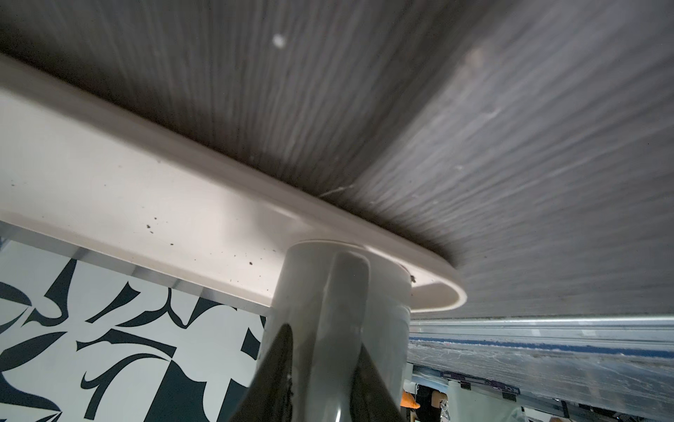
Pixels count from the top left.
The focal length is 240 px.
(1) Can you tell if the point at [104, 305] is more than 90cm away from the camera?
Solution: no
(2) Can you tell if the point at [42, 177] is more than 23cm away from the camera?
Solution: no
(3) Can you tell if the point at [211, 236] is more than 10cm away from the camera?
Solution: yes
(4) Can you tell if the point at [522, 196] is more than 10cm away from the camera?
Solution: no
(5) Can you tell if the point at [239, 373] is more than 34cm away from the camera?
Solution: yes
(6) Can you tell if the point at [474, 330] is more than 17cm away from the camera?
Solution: yes
